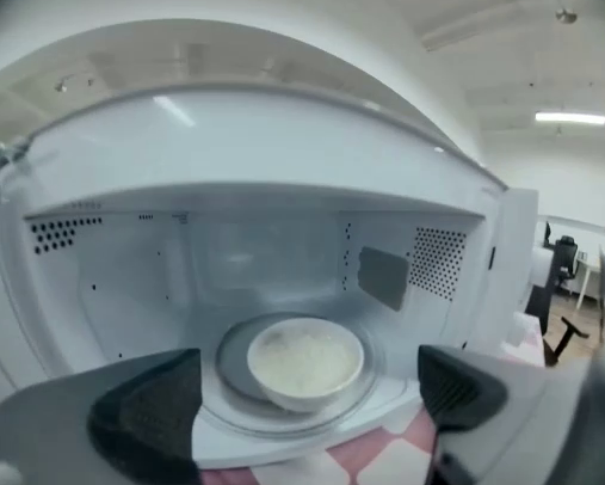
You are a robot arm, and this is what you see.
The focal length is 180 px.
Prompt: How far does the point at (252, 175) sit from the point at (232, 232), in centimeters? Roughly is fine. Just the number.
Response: 25

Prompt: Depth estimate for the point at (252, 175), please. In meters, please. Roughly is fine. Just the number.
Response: 0.07

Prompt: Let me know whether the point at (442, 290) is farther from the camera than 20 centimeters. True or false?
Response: false

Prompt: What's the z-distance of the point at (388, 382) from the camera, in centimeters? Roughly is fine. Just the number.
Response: 15

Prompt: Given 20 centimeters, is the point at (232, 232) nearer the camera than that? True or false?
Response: false

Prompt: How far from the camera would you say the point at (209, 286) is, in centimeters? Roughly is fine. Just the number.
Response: 30

